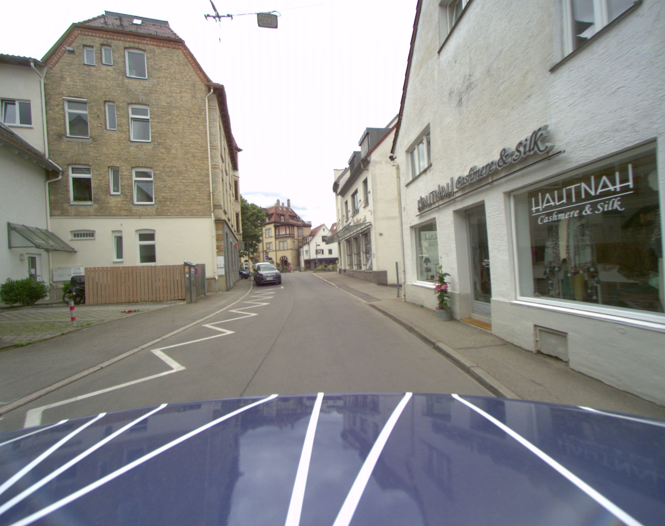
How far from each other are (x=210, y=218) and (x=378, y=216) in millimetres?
9505

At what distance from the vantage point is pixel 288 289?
15730 millimetres

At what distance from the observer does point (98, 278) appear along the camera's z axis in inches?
396

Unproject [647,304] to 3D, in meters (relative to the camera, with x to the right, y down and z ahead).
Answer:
(3.56, 0.47, 3.13)

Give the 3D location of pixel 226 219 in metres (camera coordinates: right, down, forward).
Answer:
(-7.05, -2.85, 16.95)

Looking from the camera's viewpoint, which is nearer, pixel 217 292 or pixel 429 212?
pixel 429 212

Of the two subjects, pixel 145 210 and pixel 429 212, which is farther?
pixel 145 210

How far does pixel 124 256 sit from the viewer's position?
43.1 ft

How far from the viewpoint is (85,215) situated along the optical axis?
12.7 m

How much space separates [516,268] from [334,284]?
13.2 meters

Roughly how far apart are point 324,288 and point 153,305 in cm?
880

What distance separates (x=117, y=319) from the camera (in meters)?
8.02

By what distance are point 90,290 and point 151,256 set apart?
19.0 ft

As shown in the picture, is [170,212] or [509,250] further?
[170,212]

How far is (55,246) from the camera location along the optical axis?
38.2 ft

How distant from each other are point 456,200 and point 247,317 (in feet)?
22.0

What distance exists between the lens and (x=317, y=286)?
56.0ft

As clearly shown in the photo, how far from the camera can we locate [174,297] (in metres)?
10.8

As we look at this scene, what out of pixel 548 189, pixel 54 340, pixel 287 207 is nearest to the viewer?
pixel 548 189

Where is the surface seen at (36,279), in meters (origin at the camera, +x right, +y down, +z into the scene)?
(-13.71, 0.78, 11.48)

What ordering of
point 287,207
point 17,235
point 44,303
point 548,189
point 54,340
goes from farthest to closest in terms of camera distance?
point 287,207, point 44,303, point 17,235, point 54,340, point 548,189

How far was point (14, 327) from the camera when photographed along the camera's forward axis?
6.94 m

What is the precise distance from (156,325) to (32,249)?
831 cm
